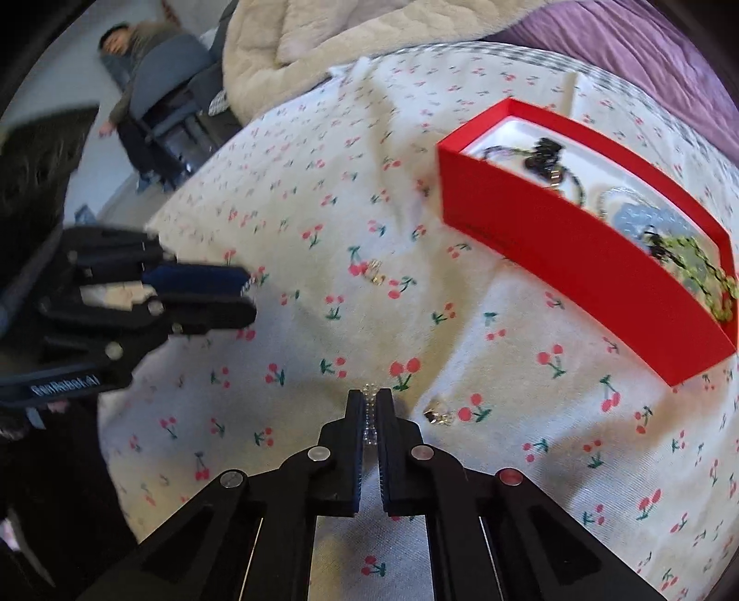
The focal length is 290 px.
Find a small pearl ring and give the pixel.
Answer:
[368,416]

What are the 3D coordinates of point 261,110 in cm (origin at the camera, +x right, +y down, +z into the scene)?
(-22.2, -43.7, 42.6)

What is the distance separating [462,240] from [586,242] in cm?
7.2

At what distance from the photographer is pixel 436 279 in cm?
14.4

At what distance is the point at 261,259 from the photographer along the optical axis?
179 mm

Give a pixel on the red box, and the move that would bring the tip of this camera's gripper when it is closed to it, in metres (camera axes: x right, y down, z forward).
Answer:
(568, 259), offset (0.089, -0.066, -0.025)

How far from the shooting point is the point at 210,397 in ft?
0.46

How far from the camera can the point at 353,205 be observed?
17.7cm

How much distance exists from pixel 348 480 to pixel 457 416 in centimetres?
6.1

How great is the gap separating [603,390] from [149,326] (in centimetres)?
19.6

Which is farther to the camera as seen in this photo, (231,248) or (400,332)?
(231,248)

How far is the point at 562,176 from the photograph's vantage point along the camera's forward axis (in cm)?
11.2

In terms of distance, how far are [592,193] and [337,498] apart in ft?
0.59

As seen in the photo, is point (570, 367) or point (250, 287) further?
point (250, 287)

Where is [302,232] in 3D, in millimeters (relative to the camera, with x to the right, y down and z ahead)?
(-45, -61, 178)

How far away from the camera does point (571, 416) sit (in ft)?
0.32

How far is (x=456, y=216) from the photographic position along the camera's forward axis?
14.6cm

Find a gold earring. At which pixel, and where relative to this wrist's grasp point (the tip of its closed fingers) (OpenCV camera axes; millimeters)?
(439, 416), offset (28, 3, -14)

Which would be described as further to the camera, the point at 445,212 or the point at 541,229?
the point at 445,212

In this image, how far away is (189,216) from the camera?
27.5cm
